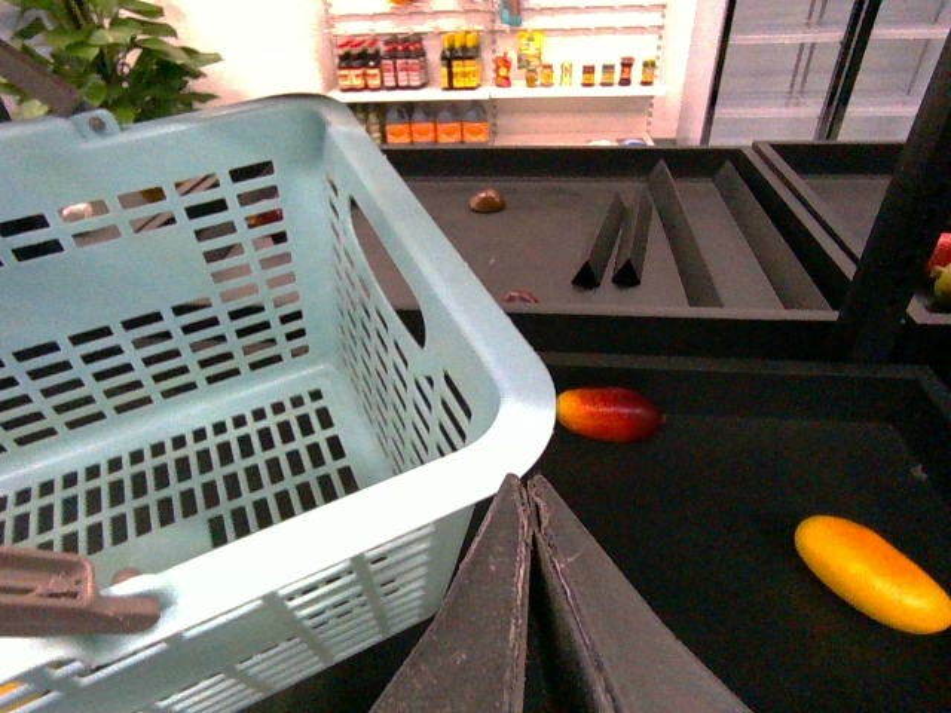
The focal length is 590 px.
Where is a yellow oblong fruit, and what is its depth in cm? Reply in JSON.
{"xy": [856, 563], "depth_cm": 51.0}
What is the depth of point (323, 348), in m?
0.435
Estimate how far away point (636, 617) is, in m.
0.068
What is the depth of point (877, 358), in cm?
72.7
